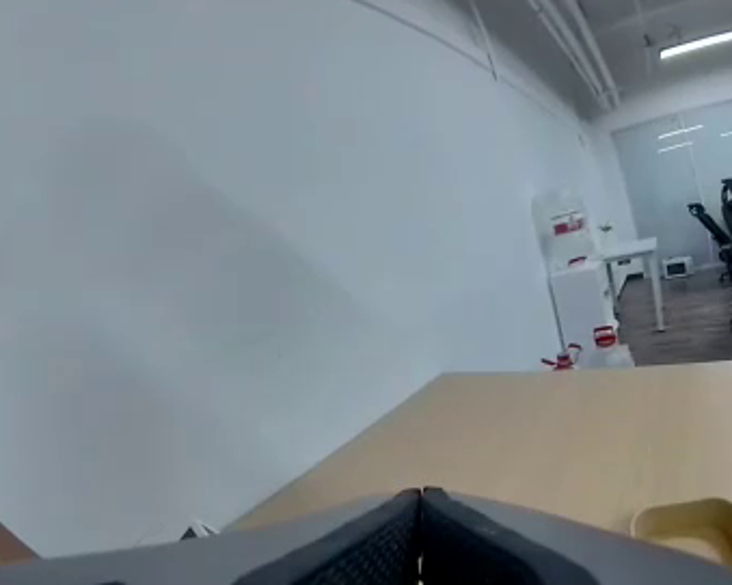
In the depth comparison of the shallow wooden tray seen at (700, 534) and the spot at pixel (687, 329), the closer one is the shallow wooden tray seen at (700, 534).
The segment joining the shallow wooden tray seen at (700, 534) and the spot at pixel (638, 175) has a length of 4.68 m.
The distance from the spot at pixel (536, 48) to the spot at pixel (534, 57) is 0.30 m.
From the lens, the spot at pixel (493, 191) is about 1.37 m away.
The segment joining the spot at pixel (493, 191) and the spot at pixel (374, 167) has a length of 0.71 m.
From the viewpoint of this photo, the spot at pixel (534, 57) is 2.37 m away.
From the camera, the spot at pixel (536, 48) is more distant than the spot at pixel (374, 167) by 1.58 m.
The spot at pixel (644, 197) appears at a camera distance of 3.19 m.
